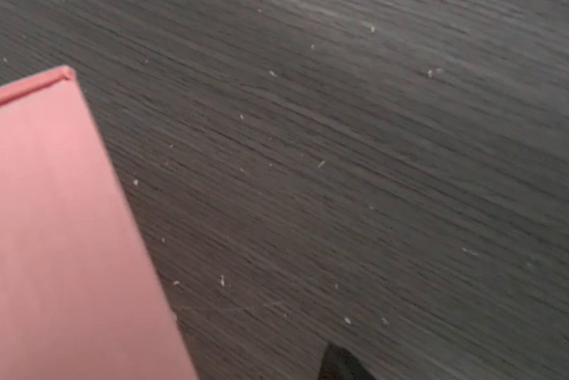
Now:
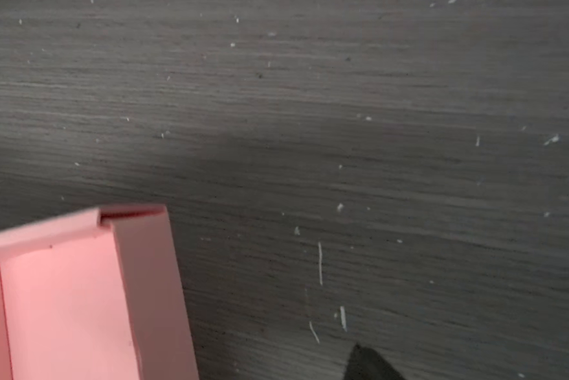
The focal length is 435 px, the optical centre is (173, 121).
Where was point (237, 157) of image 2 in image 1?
[563, 151]
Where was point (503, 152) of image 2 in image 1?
out of view
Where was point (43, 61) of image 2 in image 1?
out of view
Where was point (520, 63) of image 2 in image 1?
out of view
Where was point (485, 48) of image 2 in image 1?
out of view
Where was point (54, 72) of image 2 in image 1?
out of view
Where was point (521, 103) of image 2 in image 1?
out of view
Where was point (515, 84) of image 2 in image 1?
out of view
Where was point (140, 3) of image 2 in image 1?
out of view
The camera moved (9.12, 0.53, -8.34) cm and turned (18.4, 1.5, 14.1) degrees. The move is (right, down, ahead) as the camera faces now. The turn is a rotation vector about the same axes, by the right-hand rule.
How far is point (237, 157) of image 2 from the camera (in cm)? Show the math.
Same point in image 1: (563, 151)
Lens distortion: small
Without the rotation = (563, 151) rotated by (-18.4, -1.5, -14.1) degrees = (570, 195)
Parallax in x = 570 - 237 = 333 px
Pixels from centre = 570 - 173 = 397 px
Depth = (focal length · move right - pixels from centre · move ahead) / parallax = (435 · 9.12 - 397 · (-8.34)) / 333 = (3967.2 - (-3310.98)) / 333 = 7278.18 / 333 = 21.9 cm
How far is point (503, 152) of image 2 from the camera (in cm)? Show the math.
Same point in image 1: out of view, so can't triangulate
Depth by eye ≈ 18.0 cm
